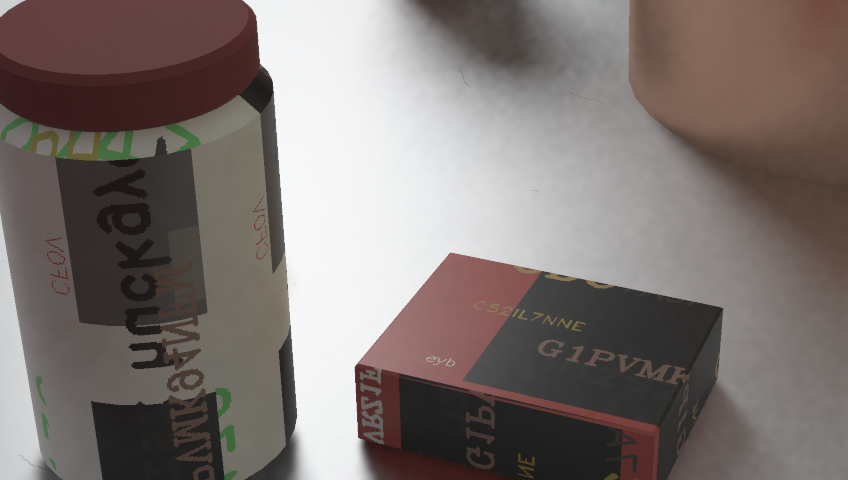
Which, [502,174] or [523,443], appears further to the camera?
[502,174]

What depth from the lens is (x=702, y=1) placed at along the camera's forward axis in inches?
23.91

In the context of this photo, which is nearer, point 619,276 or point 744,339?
point 744,339

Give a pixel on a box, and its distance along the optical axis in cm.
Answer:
(539,374), 46.1 cm

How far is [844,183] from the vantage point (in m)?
0.606

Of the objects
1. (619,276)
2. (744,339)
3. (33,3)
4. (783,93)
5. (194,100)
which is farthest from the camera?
(783,93)

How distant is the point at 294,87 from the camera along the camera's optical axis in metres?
0.691

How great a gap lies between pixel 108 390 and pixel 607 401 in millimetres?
131

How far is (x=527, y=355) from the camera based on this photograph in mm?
469

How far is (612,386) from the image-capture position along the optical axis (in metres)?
0.455

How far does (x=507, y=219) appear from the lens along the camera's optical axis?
591 millimetres

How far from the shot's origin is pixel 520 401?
1.476 feet

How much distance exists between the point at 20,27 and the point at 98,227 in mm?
55

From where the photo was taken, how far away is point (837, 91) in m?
0.589

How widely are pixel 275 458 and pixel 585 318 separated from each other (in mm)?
97

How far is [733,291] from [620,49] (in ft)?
0.652

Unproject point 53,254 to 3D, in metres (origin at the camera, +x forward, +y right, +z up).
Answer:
(0.415, -0.092, -0.004)

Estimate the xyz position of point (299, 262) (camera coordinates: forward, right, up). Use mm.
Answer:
(568, -42, -8)
